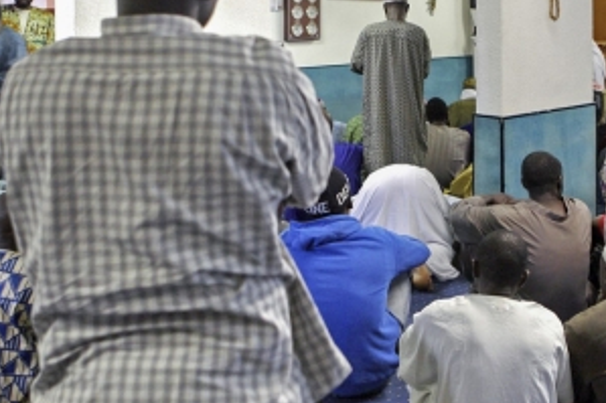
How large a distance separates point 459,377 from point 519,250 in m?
0.40

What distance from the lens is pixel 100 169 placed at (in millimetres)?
1446

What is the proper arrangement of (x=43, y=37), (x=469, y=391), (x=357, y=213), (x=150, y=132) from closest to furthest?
(x=150, y=132) < (x=469, y=391) < (x=357, y=213) < (x=43, y=37)

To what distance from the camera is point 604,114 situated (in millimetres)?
9128

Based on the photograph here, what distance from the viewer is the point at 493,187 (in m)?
7.02

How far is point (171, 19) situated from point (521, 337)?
185 centimetres

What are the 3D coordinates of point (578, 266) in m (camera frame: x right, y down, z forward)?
(1.11, 0.26, 4.60)

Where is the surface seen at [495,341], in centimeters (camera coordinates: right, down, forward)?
(51, 37, 307)

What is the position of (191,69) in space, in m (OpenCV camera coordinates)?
(-0.14, -0.16, 1.45)

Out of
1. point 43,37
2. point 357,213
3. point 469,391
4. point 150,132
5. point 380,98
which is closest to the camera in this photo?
point 150,132

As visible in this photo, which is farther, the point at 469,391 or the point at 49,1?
the point at 49,1

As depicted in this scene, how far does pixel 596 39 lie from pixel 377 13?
340 centimetres

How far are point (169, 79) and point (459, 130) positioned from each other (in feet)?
20.6

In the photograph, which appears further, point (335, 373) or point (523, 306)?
point (523, 306)

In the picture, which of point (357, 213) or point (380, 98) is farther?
point (380, 98)

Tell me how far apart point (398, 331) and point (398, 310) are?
0.19m

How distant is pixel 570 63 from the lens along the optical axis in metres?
7.62

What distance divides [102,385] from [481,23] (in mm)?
5931

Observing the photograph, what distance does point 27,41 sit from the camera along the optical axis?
8.93 metres

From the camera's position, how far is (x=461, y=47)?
12.2m

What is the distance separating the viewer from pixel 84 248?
144 cm

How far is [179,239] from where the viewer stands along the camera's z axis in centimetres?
141

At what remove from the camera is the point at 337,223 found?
4418 millimetres
